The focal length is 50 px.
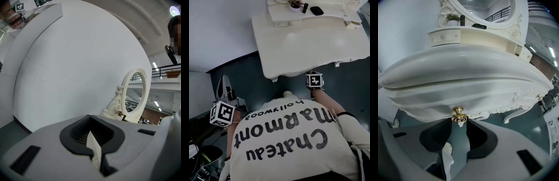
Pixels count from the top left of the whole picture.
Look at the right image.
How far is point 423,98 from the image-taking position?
6.9cm

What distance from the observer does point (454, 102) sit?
0.094 m

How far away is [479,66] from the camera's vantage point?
0.066 m

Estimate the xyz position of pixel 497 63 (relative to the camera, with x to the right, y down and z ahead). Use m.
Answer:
(0.043, -0.039, 0.071)

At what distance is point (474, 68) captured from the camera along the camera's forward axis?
6.7 centimetres

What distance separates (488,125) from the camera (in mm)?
73

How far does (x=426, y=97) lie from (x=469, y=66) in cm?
8.1

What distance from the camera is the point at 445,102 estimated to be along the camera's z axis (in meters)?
0.088

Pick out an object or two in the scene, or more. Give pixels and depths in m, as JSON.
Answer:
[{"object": "drawer", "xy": [452, 101], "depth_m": 0.091}]

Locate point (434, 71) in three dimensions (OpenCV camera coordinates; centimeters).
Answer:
(-3.9, -2.3, 5.3)

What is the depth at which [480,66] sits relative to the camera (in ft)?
0.220

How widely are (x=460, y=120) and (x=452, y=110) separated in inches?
1.07

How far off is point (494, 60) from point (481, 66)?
22 millimetres

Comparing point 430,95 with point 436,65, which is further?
point 430,95

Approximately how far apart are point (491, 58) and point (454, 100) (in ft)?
0.286

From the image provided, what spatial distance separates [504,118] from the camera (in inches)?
27.82
